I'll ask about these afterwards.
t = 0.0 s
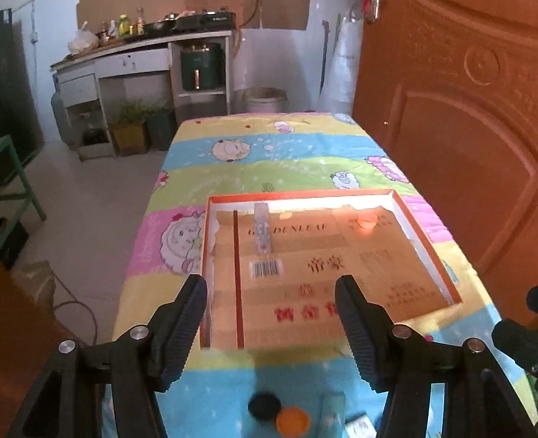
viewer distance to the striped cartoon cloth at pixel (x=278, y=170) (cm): 49
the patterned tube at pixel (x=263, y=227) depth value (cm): 35
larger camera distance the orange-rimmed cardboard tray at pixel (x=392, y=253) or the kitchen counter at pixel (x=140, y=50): kitchen counter
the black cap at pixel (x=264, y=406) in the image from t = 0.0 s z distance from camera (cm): 20
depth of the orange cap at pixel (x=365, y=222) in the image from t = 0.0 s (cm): 38
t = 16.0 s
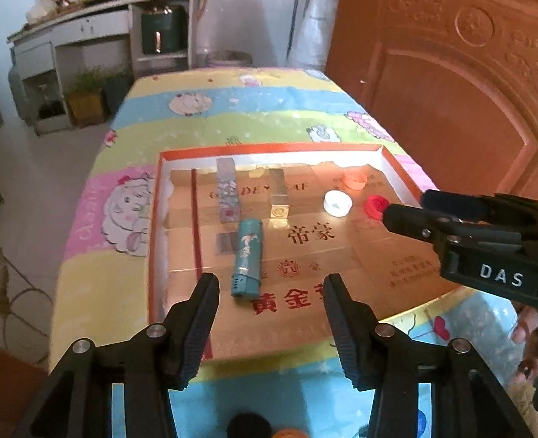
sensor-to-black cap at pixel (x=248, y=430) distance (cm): 14
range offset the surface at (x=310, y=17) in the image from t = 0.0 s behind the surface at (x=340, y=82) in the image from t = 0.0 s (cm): 22
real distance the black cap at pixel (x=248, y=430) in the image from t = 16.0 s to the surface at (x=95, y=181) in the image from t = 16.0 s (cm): 32
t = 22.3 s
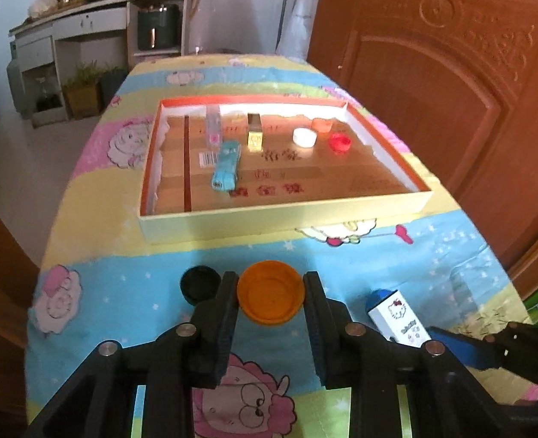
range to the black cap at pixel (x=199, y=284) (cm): 19
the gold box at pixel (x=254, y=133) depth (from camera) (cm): 31
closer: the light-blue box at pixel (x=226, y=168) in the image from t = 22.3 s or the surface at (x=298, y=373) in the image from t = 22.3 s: surface at (x=298, y=373) in the image from t = 22.3 s
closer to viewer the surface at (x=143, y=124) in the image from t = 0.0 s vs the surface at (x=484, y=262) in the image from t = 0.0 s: surface at (x=484, y=262) in the image from t = 0.0 s
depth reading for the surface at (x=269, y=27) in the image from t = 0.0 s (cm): 151
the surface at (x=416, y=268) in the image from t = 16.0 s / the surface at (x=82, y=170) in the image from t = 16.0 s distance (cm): 141
